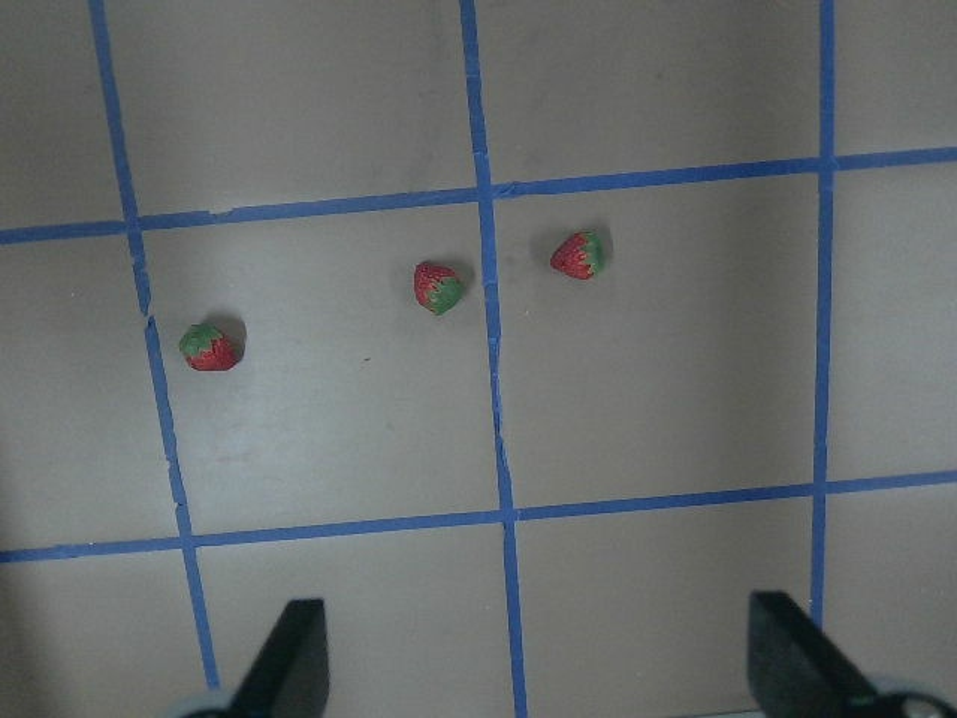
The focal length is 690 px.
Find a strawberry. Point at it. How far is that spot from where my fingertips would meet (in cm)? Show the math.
Where the fingertips would meet: pixel (532, 611), depth: about 16.0 cm
Strawberry: pixel (579, 261), depth: about 46.1 cm
Forward = object depth - fingertip depth = 46.1 - 16.0 = 30.1 cm
Right of the fingertips: about 5.4 cm
Down from the fingertips: about -12.4 cm
Straight-line distance = sqrt(forward^2 + right^2 + down^2) = sqrt(30.1^2 + 5.4^2 + (-12.4)^2) = 33.0 cm
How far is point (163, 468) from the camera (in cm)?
51.6
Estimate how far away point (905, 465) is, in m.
0.522
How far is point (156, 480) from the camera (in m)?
0.518
